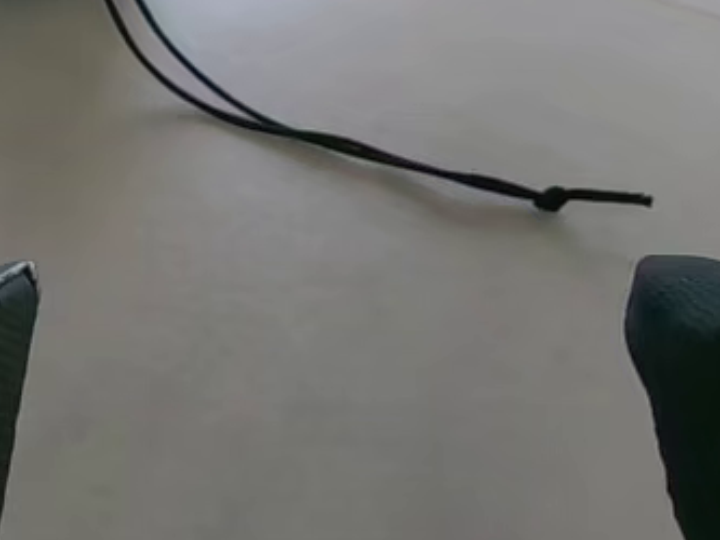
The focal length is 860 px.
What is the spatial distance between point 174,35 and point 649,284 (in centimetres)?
20.4

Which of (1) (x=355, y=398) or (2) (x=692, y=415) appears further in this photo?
(1) (x=355, y=398)

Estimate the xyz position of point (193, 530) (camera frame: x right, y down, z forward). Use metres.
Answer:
(-0.031, 0.048, 0.158)

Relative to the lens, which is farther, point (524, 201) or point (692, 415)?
point (524, 201)

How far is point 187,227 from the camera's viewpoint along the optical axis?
217mm

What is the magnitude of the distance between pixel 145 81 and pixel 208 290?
81 mm

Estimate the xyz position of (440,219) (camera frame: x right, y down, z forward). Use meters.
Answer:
(0.021, -0.014, 0.232)

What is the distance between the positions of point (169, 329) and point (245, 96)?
0.087 meters

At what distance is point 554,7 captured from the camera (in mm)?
313

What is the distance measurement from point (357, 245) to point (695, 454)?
139mm

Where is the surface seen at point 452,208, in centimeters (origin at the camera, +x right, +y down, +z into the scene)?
(2.5, -1.7, 23.5)

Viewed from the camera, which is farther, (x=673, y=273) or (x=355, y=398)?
(x=355, y=398)

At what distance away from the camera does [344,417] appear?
0.182 metres

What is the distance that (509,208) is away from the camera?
23.8 cm

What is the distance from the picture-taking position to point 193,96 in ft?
0.811

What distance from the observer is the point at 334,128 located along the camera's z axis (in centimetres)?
24.8

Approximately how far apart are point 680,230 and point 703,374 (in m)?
0.168

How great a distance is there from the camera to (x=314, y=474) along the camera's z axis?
17.0 centimetres

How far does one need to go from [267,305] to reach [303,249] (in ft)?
0.068

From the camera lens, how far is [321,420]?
18.1 cm

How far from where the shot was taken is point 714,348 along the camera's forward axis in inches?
3.32
